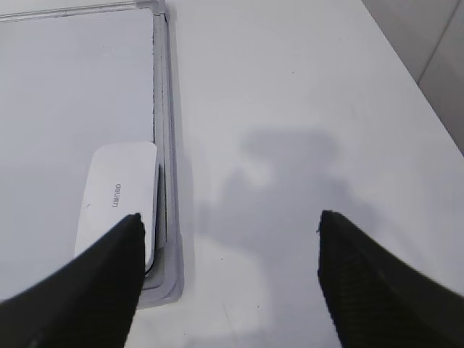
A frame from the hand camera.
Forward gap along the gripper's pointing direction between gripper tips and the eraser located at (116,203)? 6.6 inches.
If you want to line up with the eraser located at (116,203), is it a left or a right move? Left.
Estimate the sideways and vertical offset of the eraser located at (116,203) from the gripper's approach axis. Left 3.8 inches and down 3.4 inches.
